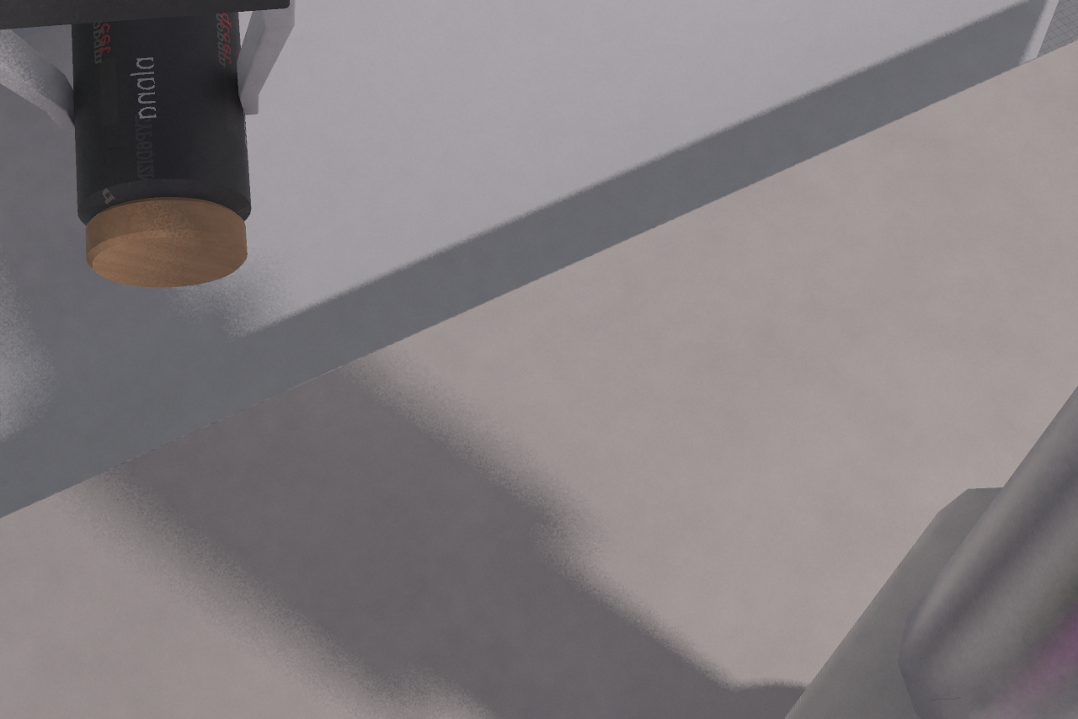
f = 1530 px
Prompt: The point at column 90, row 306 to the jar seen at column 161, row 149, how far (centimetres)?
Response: 26.6 centimeters

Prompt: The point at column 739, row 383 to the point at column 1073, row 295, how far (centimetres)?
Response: 19.2 centimeters

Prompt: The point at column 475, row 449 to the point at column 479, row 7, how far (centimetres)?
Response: 21.9 centimeters

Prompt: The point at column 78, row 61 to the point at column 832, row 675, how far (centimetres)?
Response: 34.1 centimeters

